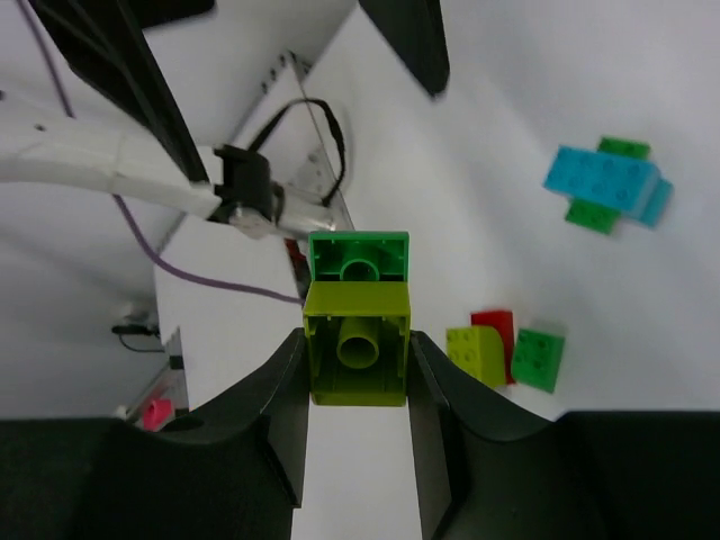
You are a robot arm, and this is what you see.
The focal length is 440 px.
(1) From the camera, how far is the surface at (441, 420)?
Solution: About 81 mm.
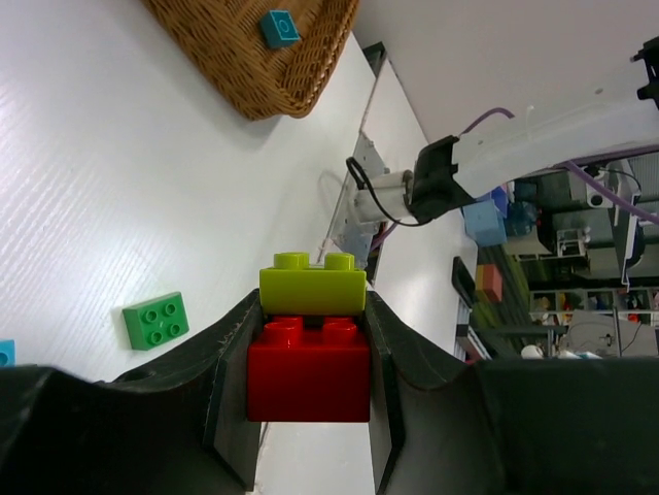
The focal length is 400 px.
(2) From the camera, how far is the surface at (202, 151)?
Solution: About 367 mm.
